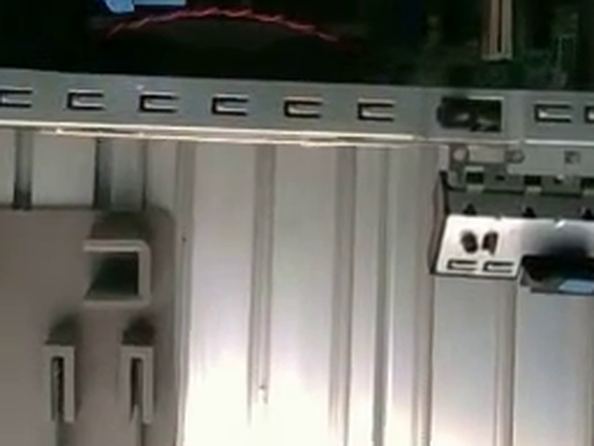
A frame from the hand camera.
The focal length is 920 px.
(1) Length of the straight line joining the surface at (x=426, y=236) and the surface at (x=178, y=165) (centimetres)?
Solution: 12.5
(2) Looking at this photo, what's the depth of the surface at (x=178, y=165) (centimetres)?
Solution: 44.7
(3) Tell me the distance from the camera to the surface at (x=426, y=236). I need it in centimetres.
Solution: 46.3
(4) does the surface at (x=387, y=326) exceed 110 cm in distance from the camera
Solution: no
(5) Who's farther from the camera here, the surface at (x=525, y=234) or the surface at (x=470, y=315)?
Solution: surface at (x=470, y=315)
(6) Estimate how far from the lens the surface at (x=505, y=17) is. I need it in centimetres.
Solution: 42.6
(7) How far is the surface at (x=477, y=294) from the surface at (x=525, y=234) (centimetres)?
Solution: 14.0
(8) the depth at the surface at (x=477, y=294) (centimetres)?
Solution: 46.8
